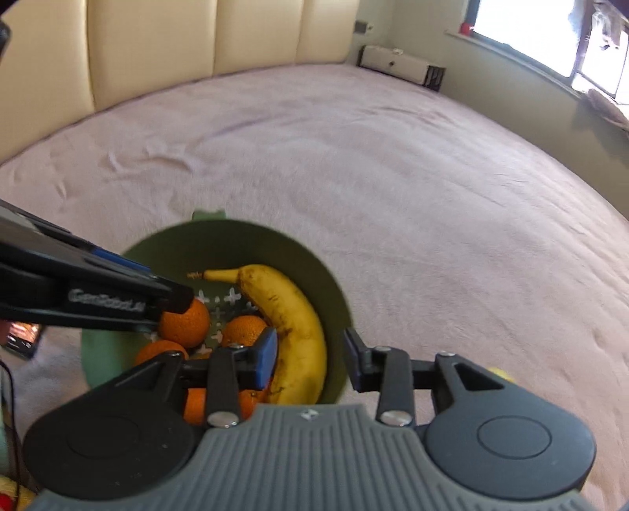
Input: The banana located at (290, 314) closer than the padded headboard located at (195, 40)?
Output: Yep.
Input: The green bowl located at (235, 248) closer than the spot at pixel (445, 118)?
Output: Yep.
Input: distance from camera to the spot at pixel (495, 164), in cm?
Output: 66.9 cm.
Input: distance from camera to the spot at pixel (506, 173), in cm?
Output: 64.0 cm.
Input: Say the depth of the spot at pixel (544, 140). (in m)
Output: 1.410 m.
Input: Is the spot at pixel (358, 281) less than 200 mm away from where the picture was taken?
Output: Nope.
